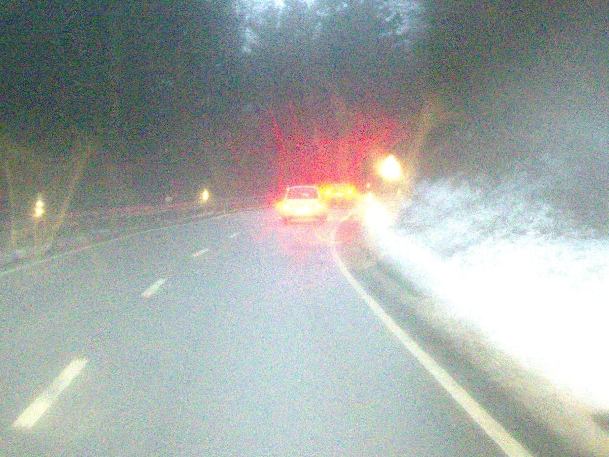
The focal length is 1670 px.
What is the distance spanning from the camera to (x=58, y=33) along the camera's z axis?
61.9 meters

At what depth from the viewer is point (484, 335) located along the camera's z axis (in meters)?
16.5

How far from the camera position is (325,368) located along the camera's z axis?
14046 mm

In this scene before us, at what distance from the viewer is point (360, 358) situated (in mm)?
14700

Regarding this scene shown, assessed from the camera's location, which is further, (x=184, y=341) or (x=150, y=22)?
(x=150, y=22)

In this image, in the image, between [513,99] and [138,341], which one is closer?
[138,341]

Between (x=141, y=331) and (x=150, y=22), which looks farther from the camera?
(x=150, y=22)

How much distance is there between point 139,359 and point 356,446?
5.11m

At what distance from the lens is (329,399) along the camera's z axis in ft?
38.9

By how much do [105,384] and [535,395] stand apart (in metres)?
3.24

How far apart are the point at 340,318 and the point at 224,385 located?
6.80 metres

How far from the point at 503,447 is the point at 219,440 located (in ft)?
5.55

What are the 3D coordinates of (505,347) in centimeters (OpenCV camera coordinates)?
(184, 108, 1540)

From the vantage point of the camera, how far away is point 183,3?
6037cm

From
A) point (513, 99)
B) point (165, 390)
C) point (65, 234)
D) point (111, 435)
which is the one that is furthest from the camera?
point (513, 99)

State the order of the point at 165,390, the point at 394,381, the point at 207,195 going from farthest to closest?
the point at 207,195, the point at 394,381, the point at 165,390

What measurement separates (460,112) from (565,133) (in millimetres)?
33526

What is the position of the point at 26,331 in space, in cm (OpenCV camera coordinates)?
(-286, 106, 1709)

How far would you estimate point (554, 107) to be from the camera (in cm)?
3881

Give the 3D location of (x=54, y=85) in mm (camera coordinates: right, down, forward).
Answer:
(-9086, -5173, 60271)

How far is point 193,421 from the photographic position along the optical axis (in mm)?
10758

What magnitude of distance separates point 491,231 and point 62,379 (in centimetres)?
2093

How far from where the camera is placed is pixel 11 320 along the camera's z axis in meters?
18.2
